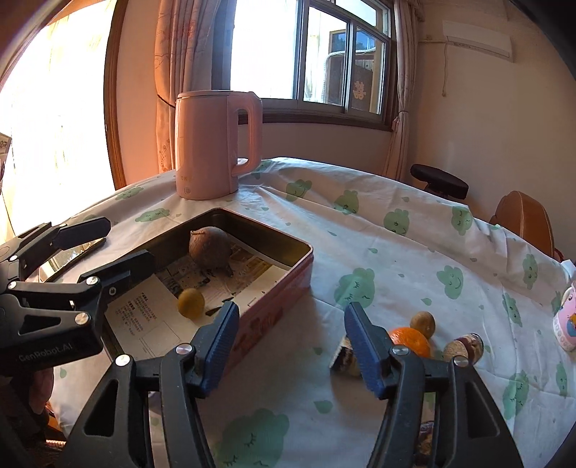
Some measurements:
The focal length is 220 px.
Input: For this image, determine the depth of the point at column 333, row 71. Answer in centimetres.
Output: About 130.9 centimetres from the camera.
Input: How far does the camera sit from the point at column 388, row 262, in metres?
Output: The depth is 0.273 metres.
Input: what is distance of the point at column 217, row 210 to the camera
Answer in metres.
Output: Somewhere near 0.274 metres.
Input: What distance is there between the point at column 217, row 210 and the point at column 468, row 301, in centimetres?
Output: About 35.2 centimetres.
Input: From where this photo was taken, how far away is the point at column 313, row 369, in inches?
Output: Roughly 6.2 inches.
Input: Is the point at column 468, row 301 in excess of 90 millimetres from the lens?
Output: Yep.
